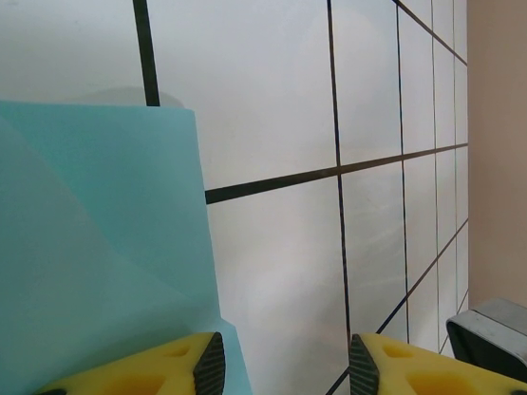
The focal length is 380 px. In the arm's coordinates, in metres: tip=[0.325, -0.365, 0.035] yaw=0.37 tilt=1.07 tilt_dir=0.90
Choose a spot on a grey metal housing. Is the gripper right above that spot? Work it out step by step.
Grey metal housing: pixel (520, 344)
Where the gripper would land: (211, 332)
Gap right in the image ≈ 0.045 m
Gap up in the image ≈ -0.002 m
Image right, in the arm's axes = (cos(yaw), sin(yaw)) = (cos(0.37), sin(0.37)) = (0.932, 0.362)
Image up, in the arm's axes = (-sin(yaw), cos(yaw)) = (-0.362, 0.932)
Move = gap right * image right + gap up * image up = 0.045 * (0.932, 0.362) + (-0.002) * (-0.362, 0.932) = (0.043, 0.014) m
Target = tip + move = (0.325, -0.365) + (0.043, 0.014) = (0.368, -0.351) m
Length of the move = sqrt(0.043^2 + 0.014^2) = 0.045 m
Lined up (within 0.02 m)? 0.045 >= 0.02, so no
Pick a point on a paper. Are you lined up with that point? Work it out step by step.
Paper: pixel (84, 268)
Where the gripper would land: (211, 332)
Gap right in the image ≈ -0.038 m
Gap up in the image ≈ 0.023 m
Image right, in the arm's axes = (cos(yaw), sin(yaw)) = (cos(0.37), sin(0.37)) = (0.932, 0.362)
Image up, in the arm's axes = (-sin(yaw), cos(yaw)) = (-0.362, 0.932)
Move = gap right * image right + gap up * image up = -0.038 * (0.932, 0.362) + 0.023 * (-0.362, 0.932) = (-0.044, 0.008) m
Target = tip + move = (0.325, -0.365) + (-0.044, 0.008) = (0.281, -0.357) m
Length of the move = sqrt((-0.044)^2 + 0.008^2) = 0.045 m
Lined up (within 0.02 m)? 0.045 >= 0.02, so no
